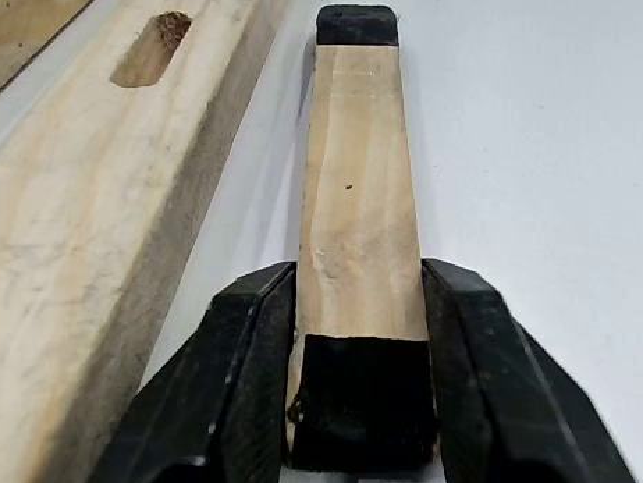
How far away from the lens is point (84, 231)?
86mm

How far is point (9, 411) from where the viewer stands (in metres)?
0.07

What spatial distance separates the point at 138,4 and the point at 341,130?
0.254 feet

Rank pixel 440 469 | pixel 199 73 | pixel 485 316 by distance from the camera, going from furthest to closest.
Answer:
pixel 199 73, pixel 440 469, pixel 485 316

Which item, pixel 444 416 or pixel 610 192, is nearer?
pixel 444 416

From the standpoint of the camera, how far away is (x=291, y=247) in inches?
4.71

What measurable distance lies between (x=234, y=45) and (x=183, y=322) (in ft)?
0.27

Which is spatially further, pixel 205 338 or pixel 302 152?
pixel 302 152

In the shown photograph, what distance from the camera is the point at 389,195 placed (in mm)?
108

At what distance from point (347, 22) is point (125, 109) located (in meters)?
0.08

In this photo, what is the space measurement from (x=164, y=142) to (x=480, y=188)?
0.09 meters

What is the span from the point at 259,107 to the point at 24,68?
0.283 ft

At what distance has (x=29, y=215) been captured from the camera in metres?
0.09

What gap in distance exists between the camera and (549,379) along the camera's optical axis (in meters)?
0.06

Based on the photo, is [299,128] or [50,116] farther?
[299,128]

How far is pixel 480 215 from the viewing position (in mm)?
122

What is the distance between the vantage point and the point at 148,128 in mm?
105

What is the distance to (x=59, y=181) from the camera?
0.09 m

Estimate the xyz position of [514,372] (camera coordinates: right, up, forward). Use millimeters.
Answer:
(28, -19, 58)

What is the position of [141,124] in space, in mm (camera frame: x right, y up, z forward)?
(-42, 28, 106)

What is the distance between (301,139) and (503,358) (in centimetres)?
10.2

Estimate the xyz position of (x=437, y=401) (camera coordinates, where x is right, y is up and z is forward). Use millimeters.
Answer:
(21, -29, 75)

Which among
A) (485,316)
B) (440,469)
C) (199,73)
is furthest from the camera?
(199,73)
